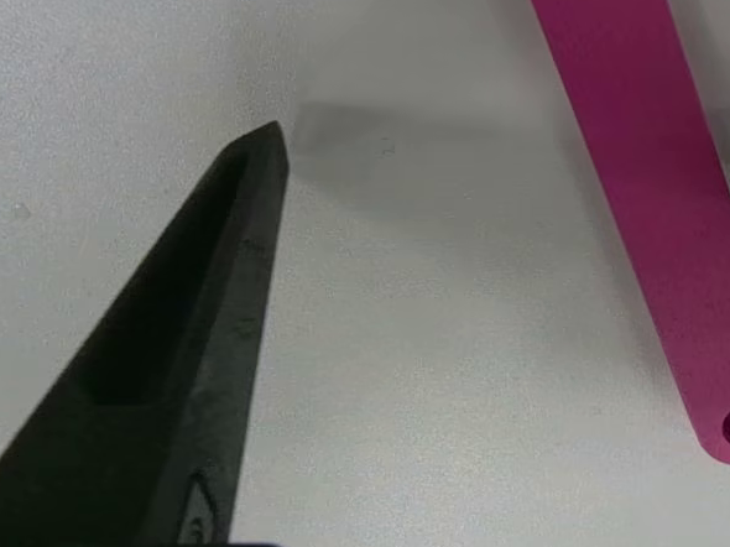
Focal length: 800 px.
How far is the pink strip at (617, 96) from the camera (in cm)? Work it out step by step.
Actual span ≈ 1.7 cm
Endpoints: (574, 113), (688, 70)
Span in pixels = √((688 - 574)² + (113 - 70)²) = 122 px
Distance = focal length · actual span / span in pixels = 800 · 1.7 / 122 = 11.1 cm
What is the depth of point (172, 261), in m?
0.092
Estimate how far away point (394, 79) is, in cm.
12.3
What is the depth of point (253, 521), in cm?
15.3
